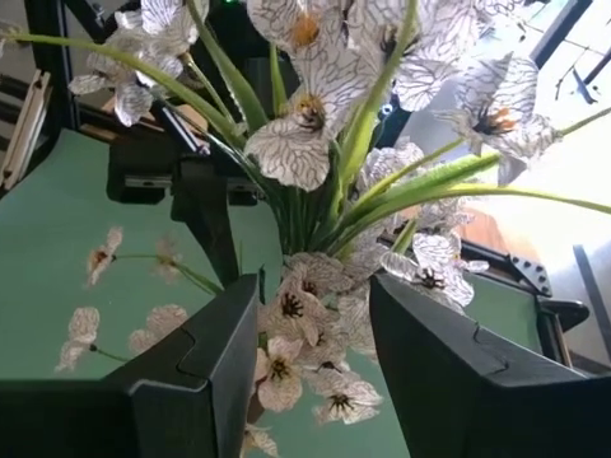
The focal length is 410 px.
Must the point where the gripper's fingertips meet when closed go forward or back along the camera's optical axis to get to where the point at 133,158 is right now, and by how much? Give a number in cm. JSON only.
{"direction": "forward", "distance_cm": 12.6}

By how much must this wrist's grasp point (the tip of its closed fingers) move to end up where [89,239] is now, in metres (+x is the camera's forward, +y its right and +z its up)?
(0.367, -0.261, 0.005)

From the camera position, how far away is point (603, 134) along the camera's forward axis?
3.358 metres

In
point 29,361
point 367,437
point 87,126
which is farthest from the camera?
point 87,126

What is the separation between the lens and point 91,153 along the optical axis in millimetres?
560

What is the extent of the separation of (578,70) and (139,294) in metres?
4.542

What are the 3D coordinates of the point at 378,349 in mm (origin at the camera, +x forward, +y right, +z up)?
(99, 17, -28)

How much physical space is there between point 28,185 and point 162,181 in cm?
35.6

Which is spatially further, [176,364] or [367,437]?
[367,437]

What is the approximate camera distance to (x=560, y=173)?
2788mm

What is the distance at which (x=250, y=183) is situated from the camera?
0.923ft

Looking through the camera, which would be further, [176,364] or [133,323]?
[133,323]

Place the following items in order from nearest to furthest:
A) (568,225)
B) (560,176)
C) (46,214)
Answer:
(46,214)
(568,225)
(560,176)

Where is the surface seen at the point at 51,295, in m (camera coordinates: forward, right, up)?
(0.422, -0.268, -0.071)

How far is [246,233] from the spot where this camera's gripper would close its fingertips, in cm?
43.0

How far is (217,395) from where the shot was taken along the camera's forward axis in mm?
62

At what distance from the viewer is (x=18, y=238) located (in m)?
0.452

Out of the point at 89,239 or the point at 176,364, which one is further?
the point at 89,239

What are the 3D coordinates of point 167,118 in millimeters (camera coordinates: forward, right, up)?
(520, -177, 141)

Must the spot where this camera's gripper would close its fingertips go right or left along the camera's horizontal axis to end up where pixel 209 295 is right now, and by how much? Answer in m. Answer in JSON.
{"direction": "left", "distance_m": 0.117}

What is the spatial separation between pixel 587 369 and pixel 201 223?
198.8cm

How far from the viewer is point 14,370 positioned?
36.7cm

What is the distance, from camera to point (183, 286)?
0.478 m

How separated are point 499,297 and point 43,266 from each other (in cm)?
59.5

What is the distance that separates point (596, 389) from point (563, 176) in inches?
126.64

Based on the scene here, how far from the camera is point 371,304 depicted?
4.15 inches

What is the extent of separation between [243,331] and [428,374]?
0.035 metres
